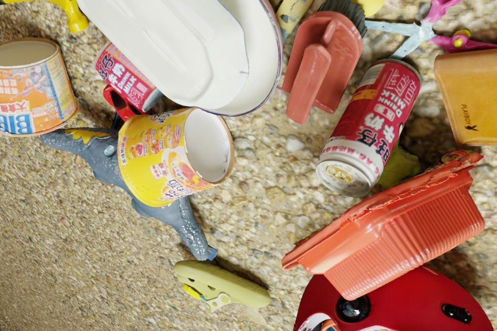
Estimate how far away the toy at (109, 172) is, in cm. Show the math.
Endpoints: (54, 131), (216, 253)
Real size ≈ 33.4 cm
Size in pixels = √((216 - 54)² + (253 - 131)²) = 203 px
Focal length ≈ 460 px
Distance from the camera = focal length · real size / size in pixels = 460 · 33.4 / 203 = 75.7 cm
